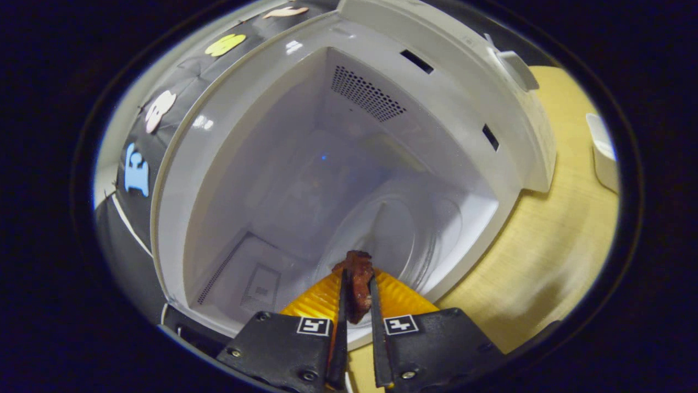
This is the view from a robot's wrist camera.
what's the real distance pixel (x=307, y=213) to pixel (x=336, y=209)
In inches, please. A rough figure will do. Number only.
2
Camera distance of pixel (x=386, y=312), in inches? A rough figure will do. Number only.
3
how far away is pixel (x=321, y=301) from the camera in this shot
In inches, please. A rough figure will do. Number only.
3
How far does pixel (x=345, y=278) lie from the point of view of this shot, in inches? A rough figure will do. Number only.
5
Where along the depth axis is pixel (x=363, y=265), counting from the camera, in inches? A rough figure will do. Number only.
5
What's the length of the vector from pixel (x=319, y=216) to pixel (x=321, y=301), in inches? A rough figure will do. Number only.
10
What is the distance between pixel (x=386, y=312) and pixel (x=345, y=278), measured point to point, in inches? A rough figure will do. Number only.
2
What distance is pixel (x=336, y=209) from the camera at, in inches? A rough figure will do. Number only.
13
